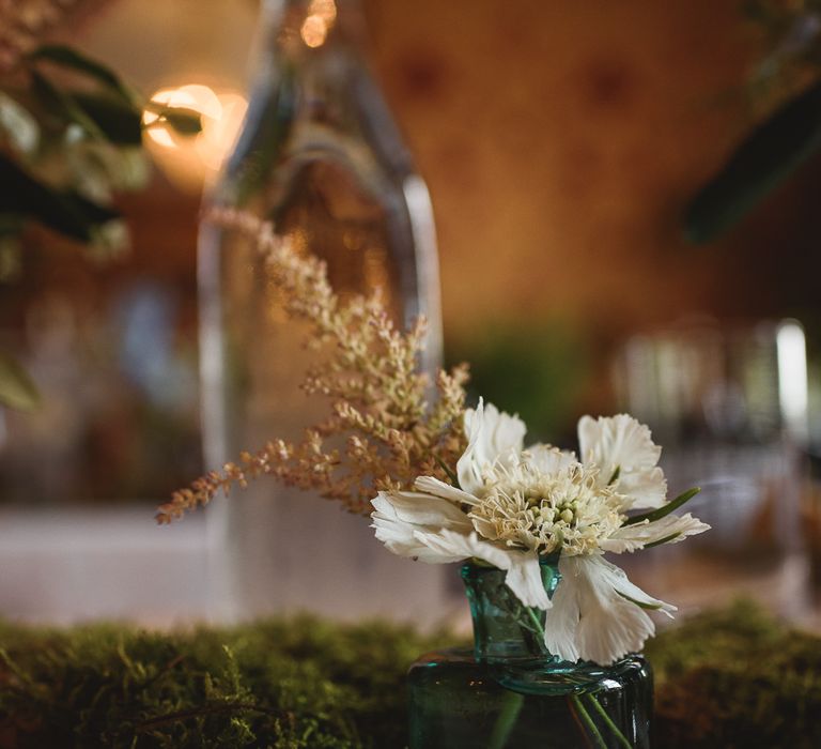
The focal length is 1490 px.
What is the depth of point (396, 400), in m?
0.31
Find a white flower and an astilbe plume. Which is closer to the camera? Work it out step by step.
White flower: at (547, 523), depth ~ 27.9 cm
Astilbe plume: at (355, 392), depth ~ 30.8 cm
Comparison: 27.9 < 30.8
Answer: white flower
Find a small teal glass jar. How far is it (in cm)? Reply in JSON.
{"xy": [524, 684], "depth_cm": 28.6}
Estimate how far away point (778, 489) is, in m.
0.59
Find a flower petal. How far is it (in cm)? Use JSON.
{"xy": [498, 559], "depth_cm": 26.6}
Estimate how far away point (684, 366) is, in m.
0.68
